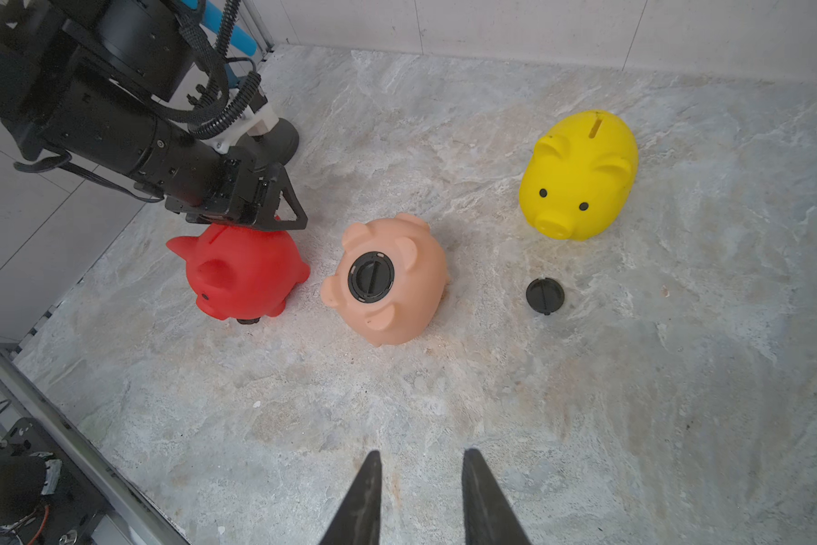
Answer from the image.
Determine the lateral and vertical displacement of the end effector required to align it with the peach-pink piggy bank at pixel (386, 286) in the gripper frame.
left: 33 millimeters, down: 29 millimeters
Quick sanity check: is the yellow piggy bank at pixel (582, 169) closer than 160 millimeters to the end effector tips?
no
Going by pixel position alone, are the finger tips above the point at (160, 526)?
yes
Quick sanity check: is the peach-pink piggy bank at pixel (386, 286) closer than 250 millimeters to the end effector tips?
yes
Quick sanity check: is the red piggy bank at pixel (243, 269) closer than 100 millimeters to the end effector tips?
no
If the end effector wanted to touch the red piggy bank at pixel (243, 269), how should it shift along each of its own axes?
left: 184 millimeters, down: 35 millimeters, forward: 223 millimeters
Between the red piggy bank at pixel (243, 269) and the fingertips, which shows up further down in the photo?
the fingertips
